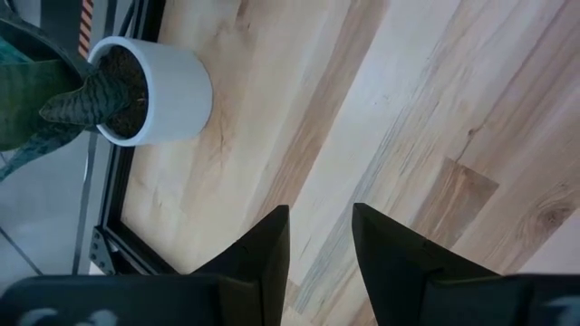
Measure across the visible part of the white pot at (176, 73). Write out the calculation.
True size: about 9.3 cm
Edges: (145, 42), (159, 142)
Apparent size = sqrt((159 - 145)^2 + (142 - 42)^2) = 101 px
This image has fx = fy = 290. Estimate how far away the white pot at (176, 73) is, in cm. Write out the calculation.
Distance from the camera = focal length * true size / apparent size = 290 * 9.3 / 101 = 26.7 cm
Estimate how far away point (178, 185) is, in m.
0.357
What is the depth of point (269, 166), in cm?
29.3
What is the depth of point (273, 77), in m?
0.273
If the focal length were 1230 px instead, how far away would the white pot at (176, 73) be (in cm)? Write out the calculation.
Distance from the camera = focal length * true size / apparent size = 1230 * 9.3 / 101 = 113.3 cm
